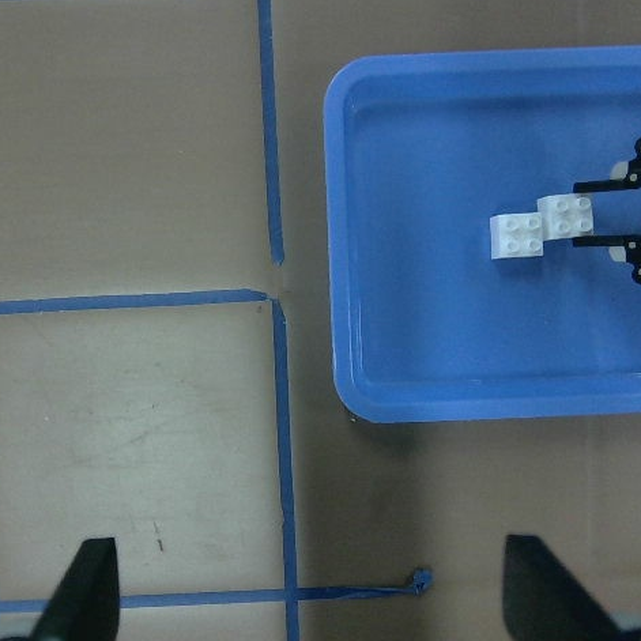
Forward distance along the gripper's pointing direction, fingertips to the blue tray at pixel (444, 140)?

About 0.340 metres along the axis.

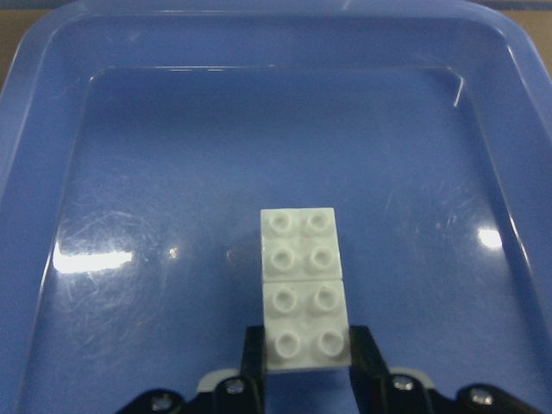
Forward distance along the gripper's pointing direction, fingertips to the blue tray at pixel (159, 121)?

About 0.064 metres along the axis.

